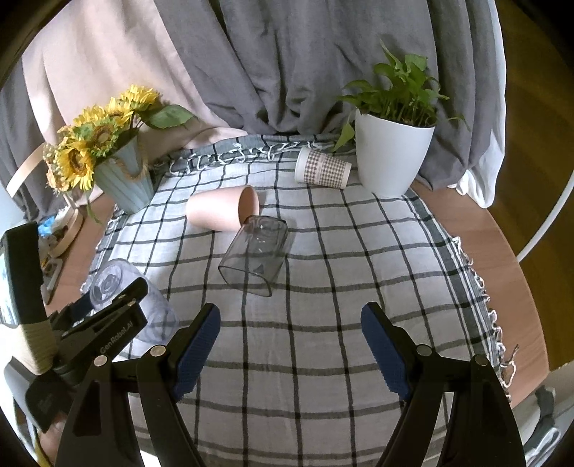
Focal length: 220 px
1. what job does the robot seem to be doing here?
picking up or sorting cups
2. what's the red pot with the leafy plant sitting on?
the pot is white, and it's on the table
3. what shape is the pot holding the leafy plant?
round, tapering towards the bottom
4. Is the pink cup at (222, 209)'s width bigger than 12 centimetres?
No
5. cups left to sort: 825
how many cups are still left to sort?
there are 825 cups left to sort.
